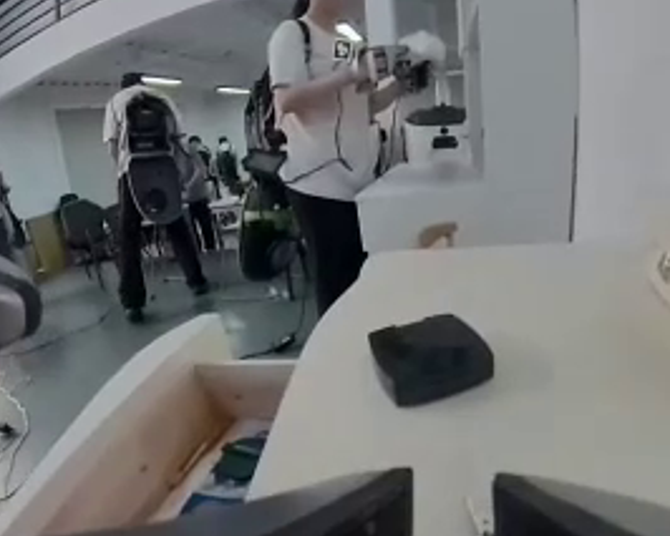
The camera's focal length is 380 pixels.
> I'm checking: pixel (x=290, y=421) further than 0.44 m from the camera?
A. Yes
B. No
B.
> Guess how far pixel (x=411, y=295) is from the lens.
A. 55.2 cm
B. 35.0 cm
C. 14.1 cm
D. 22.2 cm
B.
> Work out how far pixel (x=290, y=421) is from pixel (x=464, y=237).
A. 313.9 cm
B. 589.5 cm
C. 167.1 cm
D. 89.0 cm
D.
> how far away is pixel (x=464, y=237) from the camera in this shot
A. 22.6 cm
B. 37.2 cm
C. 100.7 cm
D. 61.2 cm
C.
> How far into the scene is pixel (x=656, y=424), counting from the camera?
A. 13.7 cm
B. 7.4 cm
A.
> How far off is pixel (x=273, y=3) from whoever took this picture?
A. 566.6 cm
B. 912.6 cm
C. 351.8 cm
C.
